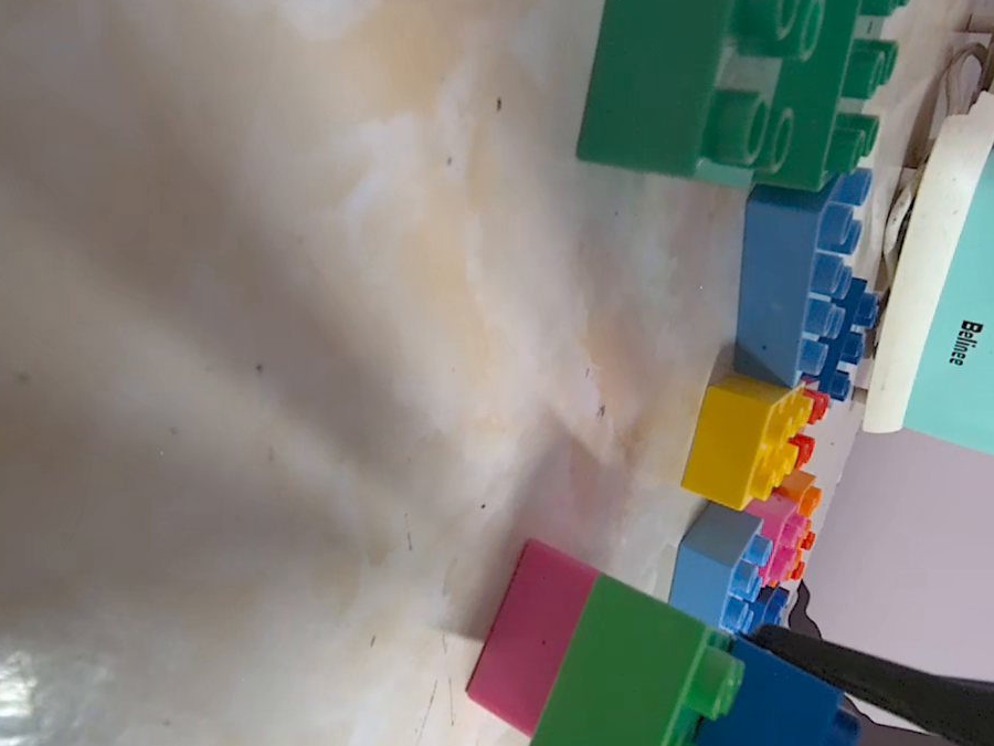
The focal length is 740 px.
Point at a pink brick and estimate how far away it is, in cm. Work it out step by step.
Pixel: (551, 584)
Opposite edges: (497, 716), (564, 553)
Size in pixels = √((564 − 497)² + (716 − 553)²) = 176 px
Actual size ≈ 3.1 cm
Depth = focal length × actual size ÷ size in pixels = 740 × 3.1 ÷ 176 = 13.0 cm
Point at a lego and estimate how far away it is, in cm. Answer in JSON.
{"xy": [646, 681], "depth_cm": 11.5}
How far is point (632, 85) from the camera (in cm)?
10.6
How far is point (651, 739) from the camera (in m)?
0.11
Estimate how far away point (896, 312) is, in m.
0.48
